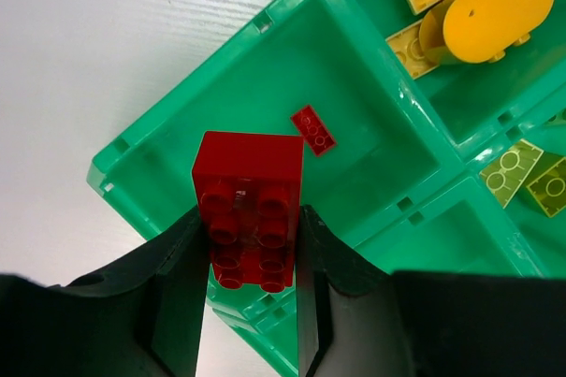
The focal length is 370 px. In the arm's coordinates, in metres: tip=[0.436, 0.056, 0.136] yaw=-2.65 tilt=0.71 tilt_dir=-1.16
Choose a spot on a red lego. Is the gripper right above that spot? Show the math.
Red lego: pixel (246, 174)
Where the gripper would land: (249, 212)
Error right in the picture ≈ -0.001 m
Error up in the picture ≈ 0.023 m
Picture right, in the arm's axes = (cos(yaw), sin(yaw)) = (cos(-2.65), sin(-2.65)) = (-0.882, -0.472)
Picture up, in the arm's axes = (-sin(yaw), cos(yaw)) = (0.472, -0.882)
Move = error right × picture right + error up × picture up = -0.001 × (-0.882, -0.472) + 0.023 × (0.472, -0.882) = (0.012, -0.020) m
New position = tip + move = (0.436, 0.056) + (0.012, -0.020) = (0.448, 0.036) m
Distance to move = √(0.012² + (-0.020)²) = 0.023 m
Lined up (within 0.02 m)? 0.023 ≥ 0.02, so no
